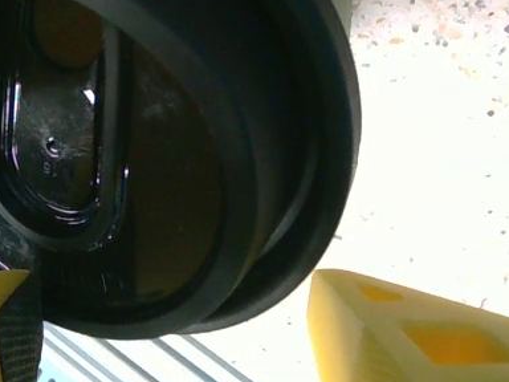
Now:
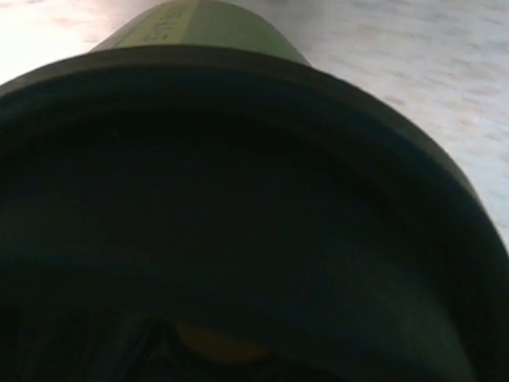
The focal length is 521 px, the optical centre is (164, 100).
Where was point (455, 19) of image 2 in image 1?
out of view
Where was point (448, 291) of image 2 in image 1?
on the gripper
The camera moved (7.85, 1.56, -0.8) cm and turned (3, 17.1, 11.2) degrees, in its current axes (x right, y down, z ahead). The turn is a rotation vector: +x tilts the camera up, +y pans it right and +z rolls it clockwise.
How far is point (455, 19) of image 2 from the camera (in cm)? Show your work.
In image 1: out of view, so can't triangulate
Estimated depth ≈ 17.4 cm
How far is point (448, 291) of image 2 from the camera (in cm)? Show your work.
In image 1: it moves with the camera, so can't triangulate
Estimated depth ≈ 6.4 cm
